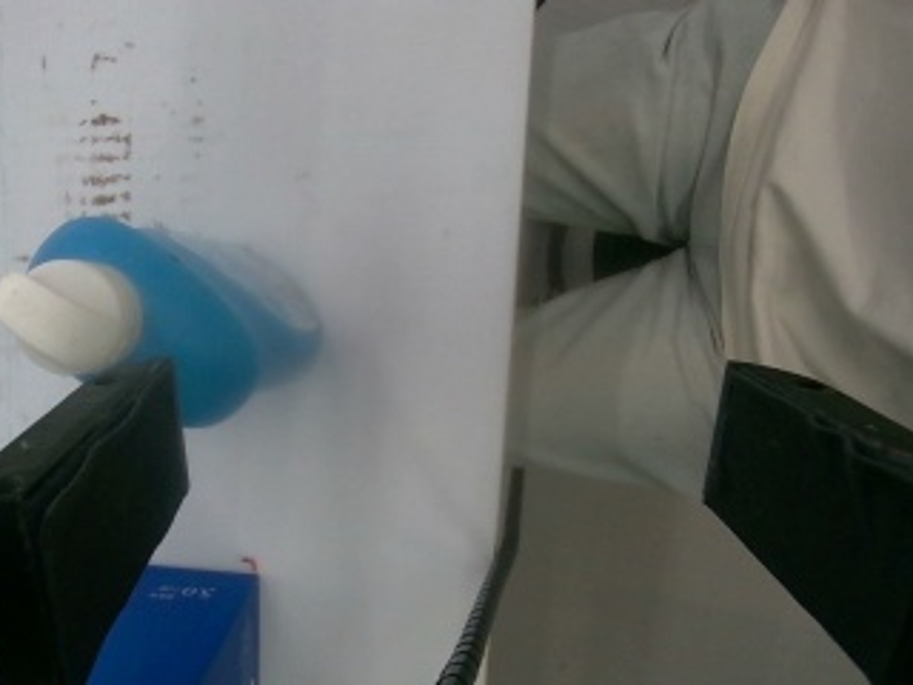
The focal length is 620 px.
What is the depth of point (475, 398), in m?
0.36
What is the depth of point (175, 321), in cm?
19.1
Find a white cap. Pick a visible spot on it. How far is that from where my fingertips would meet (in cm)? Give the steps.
Where the fingertips would meet: at (435, 384), depth ≈ 11.4 cm
White cap: at (69, 312), depth ≈ 16.8 cm
Forward = object depth − fingertip depth = 16.8 − 11.4 = 5.4 cm
Right of the fingertips ≈ -9.5 cm
Down from the fingertips ≈ -1.6 cm
Distance = √(forward² + right² + down²) = √(5.4² + (-9.5)² + (-1.6)²) = 11.0 cm
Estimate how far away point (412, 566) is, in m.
0.37
